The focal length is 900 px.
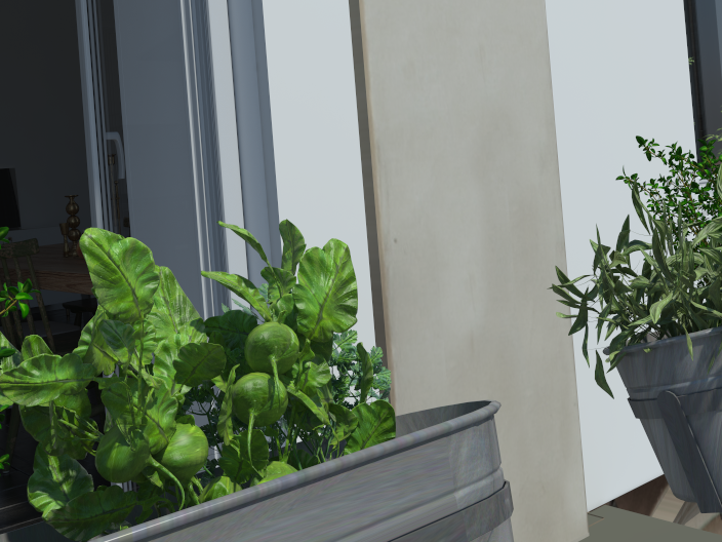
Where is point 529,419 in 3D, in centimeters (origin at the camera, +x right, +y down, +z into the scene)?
(40, 35, 223)

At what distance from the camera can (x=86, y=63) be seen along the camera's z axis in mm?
2254

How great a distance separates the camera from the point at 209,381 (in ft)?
1.93

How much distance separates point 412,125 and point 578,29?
0.83 metres

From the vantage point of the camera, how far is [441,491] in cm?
57

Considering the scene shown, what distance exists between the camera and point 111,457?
1.61 ft

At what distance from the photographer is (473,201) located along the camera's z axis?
2083 mm

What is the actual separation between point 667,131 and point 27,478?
240cm

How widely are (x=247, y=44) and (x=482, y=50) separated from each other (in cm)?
59

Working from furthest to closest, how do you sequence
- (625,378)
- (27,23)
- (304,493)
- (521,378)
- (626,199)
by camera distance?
(27,23) → (626,199) → (521,378) → (625,378) → (304,493)

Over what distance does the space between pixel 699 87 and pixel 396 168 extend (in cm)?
179

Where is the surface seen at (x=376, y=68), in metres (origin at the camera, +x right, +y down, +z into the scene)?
(0.03, -0.43, 1.87)

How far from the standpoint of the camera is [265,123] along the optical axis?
5.97ft

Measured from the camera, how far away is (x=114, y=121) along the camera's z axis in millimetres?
13893

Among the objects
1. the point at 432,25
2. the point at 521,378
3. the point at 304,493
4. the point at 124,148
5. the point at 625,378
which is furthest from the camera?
the point at 124,148

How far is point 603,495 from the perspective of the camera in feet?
8.53

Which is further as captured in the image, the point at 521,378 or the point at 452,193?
the point at 521,378

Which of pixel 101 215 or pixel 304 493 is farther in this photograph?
pixel 101 215

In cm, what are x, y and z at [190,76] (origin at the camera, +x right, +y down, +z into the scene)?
(-37, -42, 190)

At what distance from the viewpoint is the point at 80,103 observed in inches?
306

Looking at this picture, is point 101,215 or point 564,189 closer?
point 101,215

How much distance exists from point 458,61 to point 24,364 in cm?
171

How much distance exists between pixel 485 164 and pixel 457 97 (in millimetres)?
176
